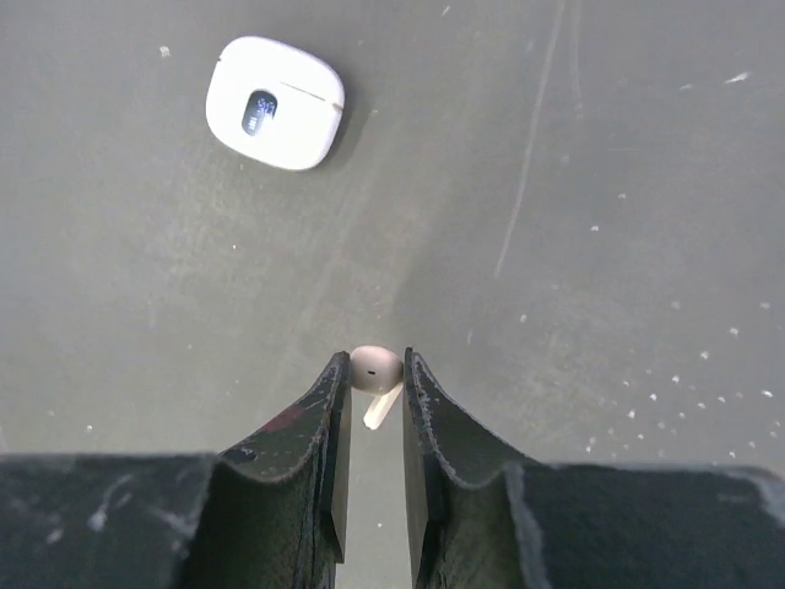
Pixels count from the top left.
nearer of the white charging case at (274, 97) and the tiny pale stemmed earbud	The tiny pale stemmed earbud
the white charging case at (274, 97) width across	5cm
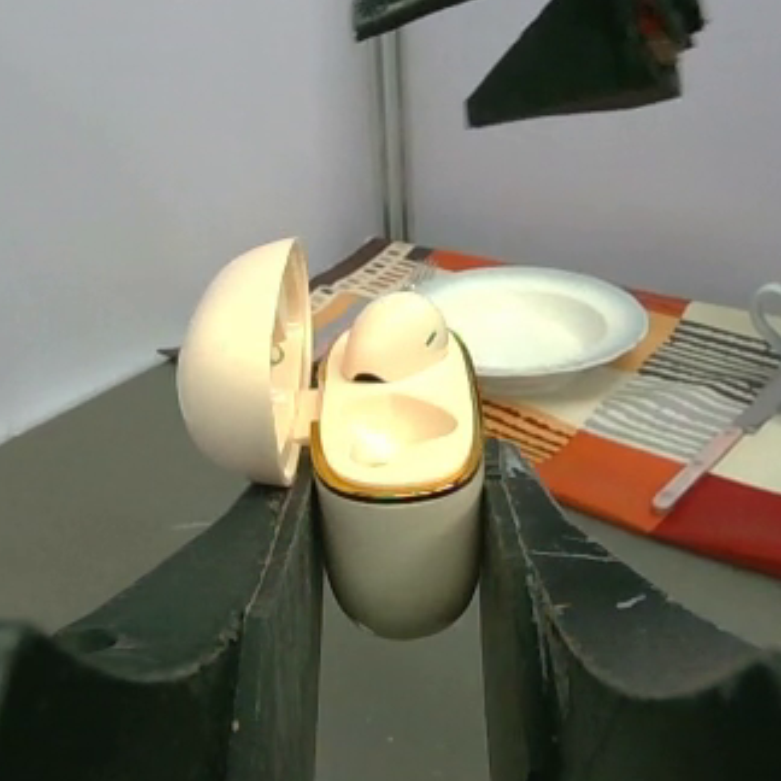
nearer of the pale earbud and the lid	The lid
